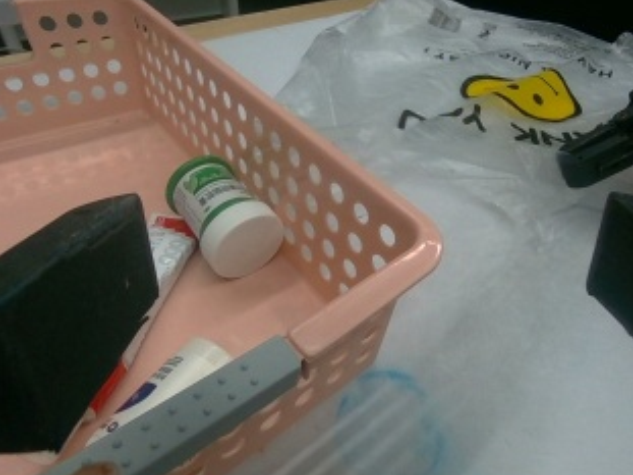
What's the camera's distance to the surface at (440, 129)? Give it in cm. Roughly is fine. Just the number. 35
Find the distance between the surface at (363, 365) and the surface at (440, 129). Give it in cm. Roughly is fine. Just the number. 23
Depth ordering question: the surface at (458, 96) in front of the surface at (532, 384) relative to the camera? No.
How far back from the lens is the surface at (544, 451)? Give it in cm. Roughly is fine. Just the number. 18
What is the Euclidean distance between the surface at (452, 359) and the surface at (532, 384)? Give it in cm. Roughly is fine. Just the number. 4
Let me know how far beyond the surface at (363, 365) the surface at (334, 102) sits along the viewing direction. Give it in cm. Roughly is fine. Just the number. 18
